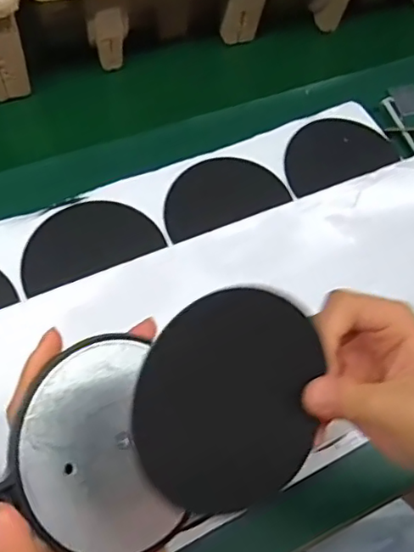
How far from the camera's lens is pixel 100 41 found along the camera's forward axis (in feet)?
1.60

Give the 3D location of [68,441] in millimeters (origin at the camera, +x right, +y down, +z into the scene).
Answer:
(-61, 73, 262)

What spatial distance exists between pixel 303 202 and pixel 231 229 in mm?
58

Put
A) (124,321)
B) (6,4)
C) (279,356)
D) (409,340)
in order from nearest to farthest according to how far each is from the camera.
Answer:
(279,356) → (409,340) → (124,321) → (6,4)

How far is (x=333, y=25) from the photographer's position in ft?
1.84

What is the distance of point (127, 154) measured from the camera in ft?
1.87

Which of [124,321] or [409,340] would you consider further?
[124,321]

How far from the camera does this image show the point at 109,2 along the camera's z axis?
45.1 cm

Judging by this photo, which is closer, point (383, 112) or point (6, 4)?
point (6, 4)

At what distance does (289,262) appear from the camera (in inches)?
15.81

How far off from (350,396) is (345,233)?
0.18 meters

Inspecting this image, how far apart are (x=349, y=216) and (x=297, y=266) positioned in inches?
2.24

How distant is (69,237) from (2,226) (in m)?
0.04

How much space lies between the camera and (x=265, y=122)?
1.823 ft

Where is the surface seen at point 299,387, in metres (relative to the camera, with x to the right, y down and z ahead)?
(0.042, 0.050, 0.255)

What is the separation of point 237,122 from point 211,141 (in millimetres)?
32

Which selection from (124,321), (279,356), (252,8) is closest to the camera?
(279,356)

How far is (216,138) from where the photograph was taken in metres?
0.56

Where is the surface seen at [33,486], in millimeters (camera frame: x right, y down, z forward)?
(-72, 88, 250)

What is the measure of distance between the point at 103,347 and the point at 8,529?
0.09 m

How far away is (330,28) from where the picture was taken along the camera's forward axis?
56.3 centimetres

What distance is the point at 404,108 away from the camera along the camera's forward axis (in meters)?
0.53

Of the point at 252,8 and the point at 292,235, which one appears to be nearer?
the point at 292,235
